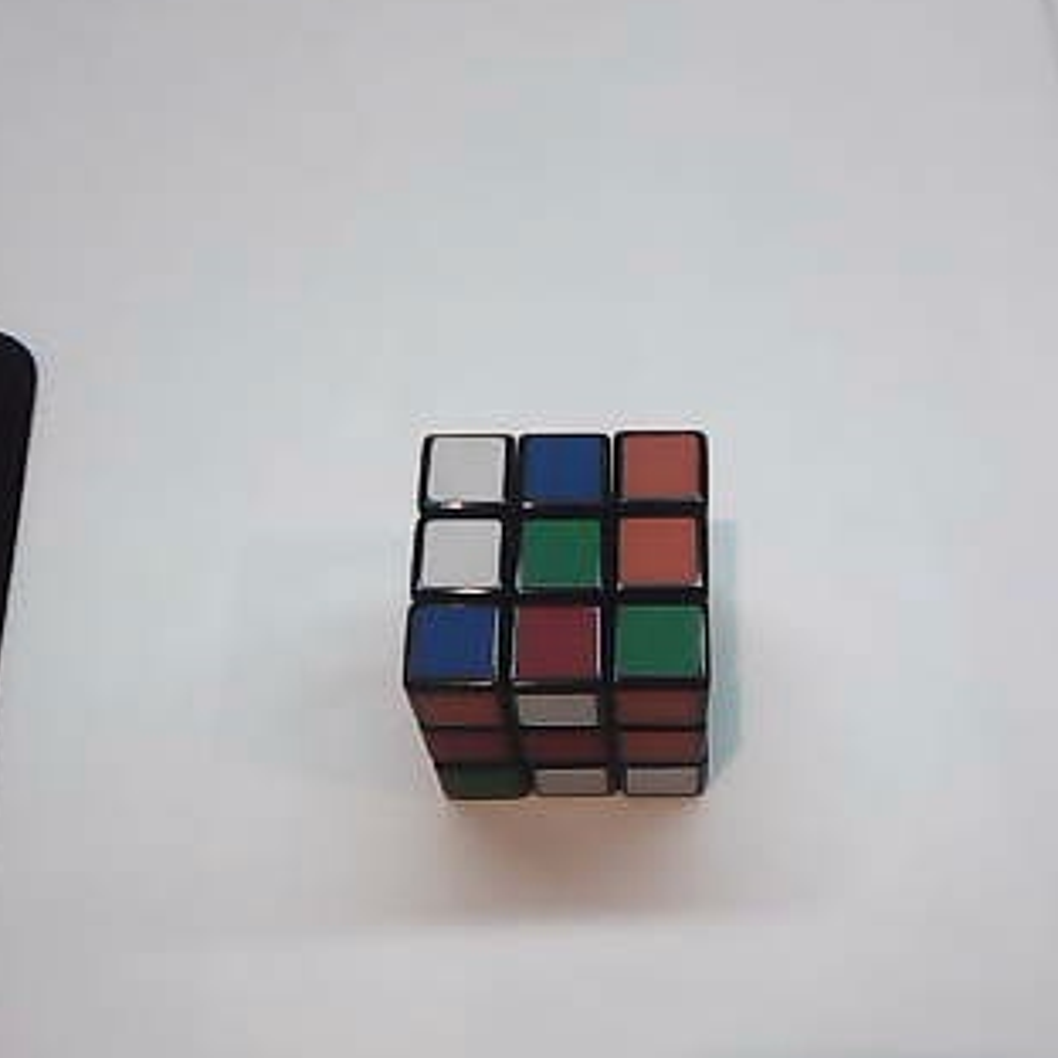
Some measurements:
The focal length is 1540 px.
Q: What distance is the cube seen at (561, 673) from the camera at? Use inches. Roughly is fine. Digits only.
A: 11
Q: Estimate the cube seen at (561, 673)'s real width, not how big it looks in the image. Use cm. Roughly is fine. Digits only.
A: 6
